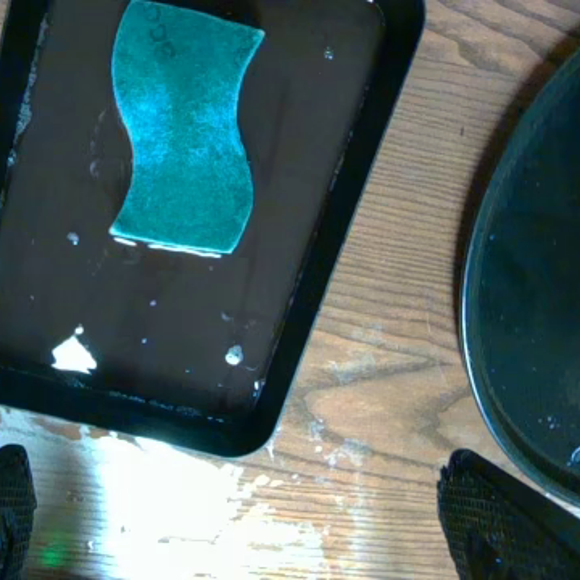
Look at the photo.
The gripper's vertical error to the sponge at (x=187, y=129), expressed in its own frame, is 2.8 centimeters up.
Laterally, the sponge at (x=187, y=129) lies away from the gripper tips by 2.6 centimeters left.
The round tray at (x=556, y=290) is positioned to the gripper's right.
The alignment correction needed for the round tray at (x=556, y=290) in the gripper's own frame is 20.4 centimeters right and 7.4 centimeters down.
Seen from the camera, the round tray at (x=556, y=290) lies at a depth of 33.3 centimeters.
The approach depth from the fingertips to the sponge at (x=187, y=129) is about 21.0 centimeters.
